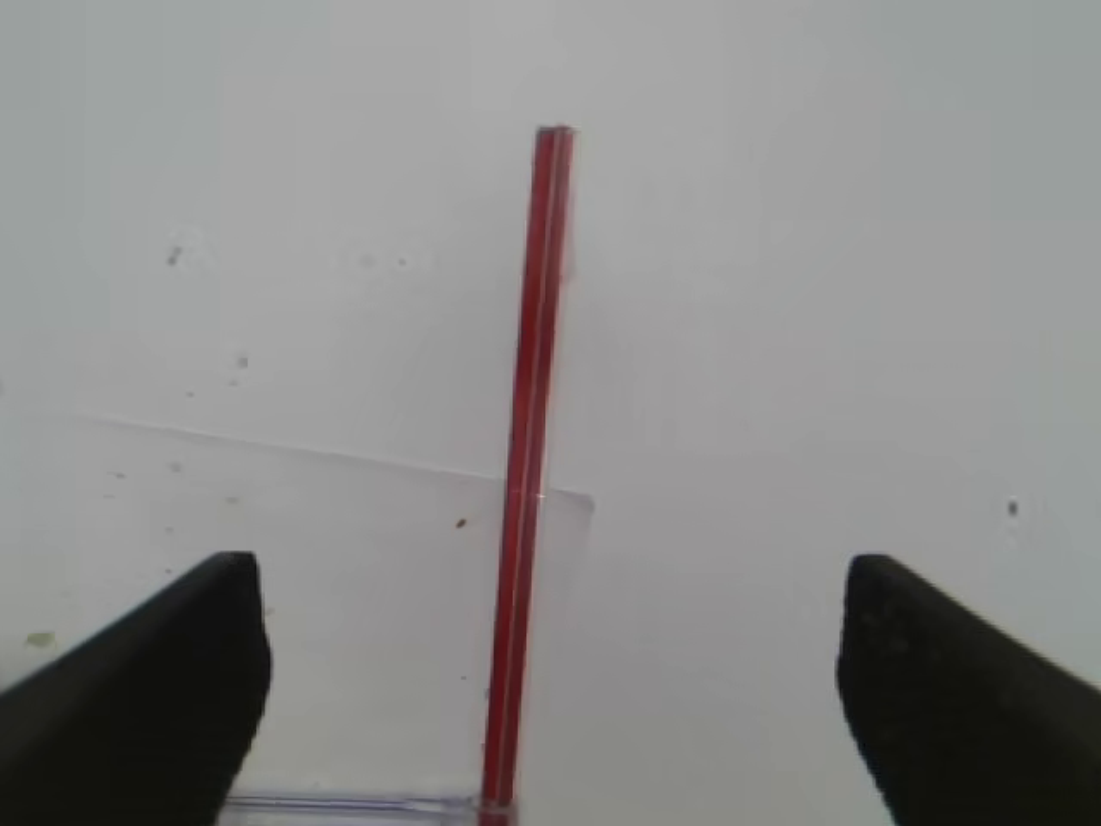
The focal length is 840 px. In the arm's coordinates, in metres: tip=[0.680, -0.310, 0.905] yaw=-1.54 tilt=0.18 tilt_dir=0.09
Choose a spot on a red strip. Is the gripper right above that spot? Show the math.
Red strip: at (530, 467)
Where the gripper would land: (556, 408)
Gap right in the picture ≈ -0.008 m
Gap up in the picture ≈ -0.018 m
Picture right, in the arm's axes = (cos(yaw), sin(yaw)) = (cos(-1.54), sin(-1.54)) = (0.031, -1.000)
Picture up, in the arm's axes = (-sin(yaw), cos(yaw)) = (1.000, 0.031)
Move = gap right * picture right + gap up * picture up = -0.008 * (0.031, -1.000) + (-0.018) * (1.000, 0.031) = (-0.018, 0.007) m
New position = tip + move = (0.680, -0.310) + (-0.018, 0.007) = (0.662, -0.303) m
Length of the move = sqrt((-0.018)^2 + 0.007^2) = 0.019 m
Lined up (within 0.02 m)? 0.019 < 0.02, so yes
